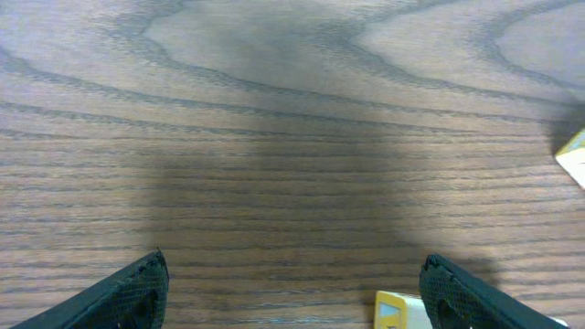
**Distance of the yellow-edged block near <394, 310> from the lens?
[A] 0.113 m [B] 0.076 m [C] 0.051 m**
[A] 0.113 m

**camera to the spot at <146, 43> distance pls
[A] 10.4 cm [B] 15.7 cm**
[B] 15.7 cm

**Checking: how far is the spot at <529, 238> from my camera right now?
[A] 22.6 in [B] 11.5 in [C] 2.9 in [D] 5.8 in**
[D] 5.8 in

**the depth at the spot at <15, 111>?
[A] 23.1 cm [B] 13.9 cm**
[B] 13.9 cm

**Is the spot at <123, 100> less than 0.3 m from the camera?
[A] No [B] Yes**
[B] Yes

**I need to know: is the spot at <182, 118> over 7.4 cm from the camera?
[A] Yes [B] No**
[A] Yes

